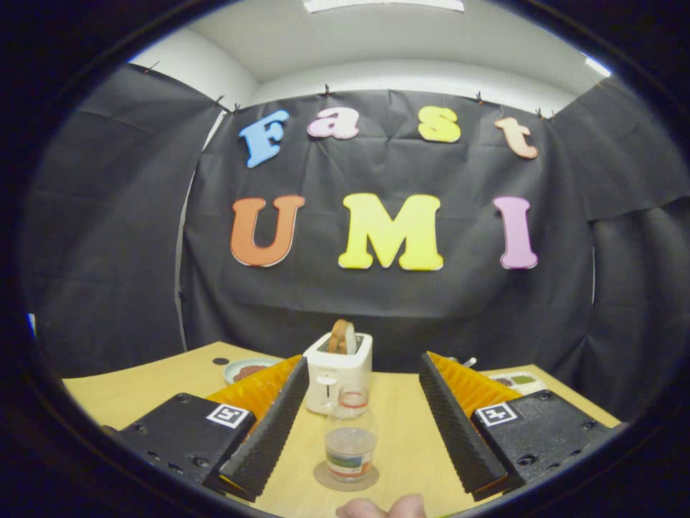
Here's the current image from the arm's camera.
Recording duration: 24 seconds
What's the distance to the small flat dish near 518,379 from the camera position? 16.2 inches.
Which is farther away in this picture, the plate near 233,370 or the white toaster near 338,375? The plate.
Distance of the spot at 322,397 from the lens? 14.3 inches.
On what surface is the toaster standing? A light wooden table
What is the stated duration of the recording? The stated duration of the recording is 24 seconds.
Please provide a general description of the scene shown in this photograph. A gripper with two dark jaws reaches over a work area where a white appliance holding slices of bread stands behind a clear plastic container. Black fabric hangs in the background, decorated with large, colourful letters. Other items, including a plate, are partly visible behind the jaws.
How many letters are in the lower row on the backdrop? There are three letters in the lower row.
